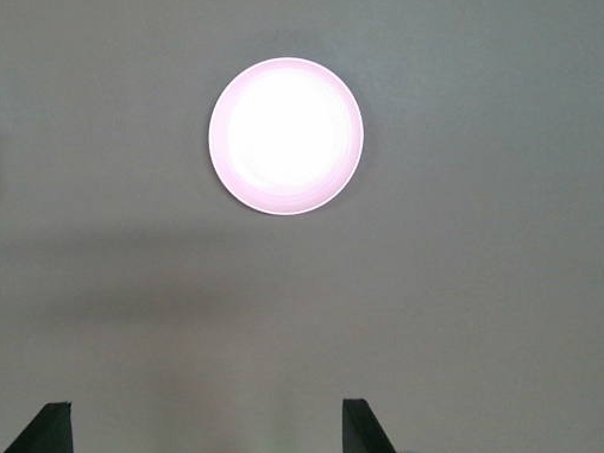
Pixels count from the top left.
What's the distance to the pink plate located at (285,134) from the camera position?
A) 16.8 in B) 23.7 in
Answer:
B
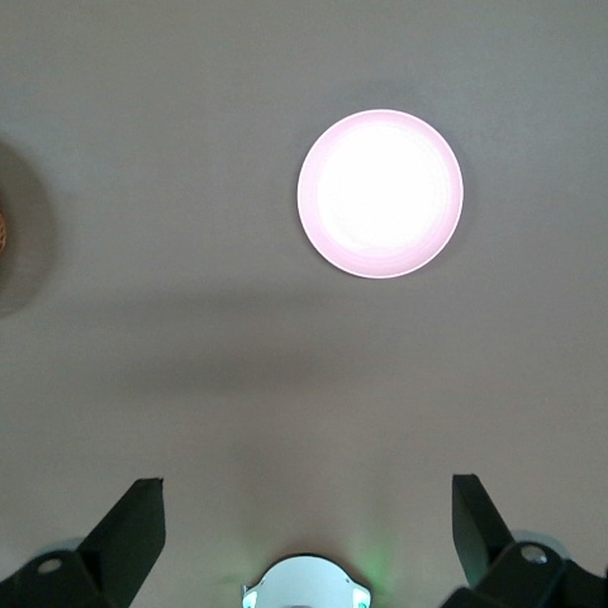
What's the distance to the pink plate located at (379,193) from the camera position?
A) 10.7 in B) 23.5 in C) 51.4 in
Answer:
B
